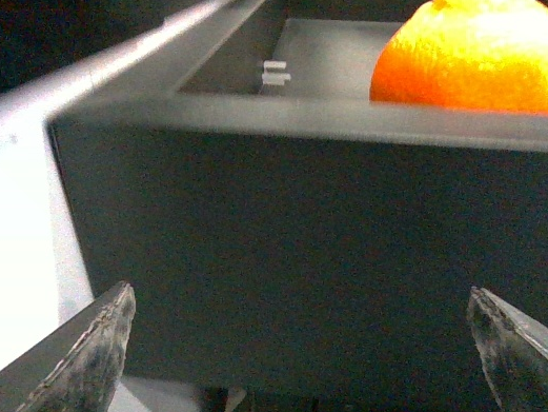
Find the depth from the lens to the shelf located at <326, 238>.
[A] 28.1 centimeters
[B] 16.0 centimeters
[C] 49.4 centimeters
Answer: B
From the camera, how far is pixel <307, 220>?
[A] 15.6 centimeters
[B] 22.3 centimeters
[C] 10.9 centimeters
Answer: A
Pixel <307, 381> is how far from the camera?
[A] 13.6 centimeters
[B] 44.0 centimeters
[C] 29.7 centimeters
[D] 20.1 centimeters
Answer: D
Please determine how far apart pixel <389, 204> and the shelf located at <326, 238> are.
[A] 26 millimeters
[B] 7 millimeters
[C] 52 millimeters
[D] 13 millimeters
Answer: A
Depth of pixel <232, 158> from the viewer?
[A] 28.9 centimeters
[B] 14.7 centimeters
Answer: B
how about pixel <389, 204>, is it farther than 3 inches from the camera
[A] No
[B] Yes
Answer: B
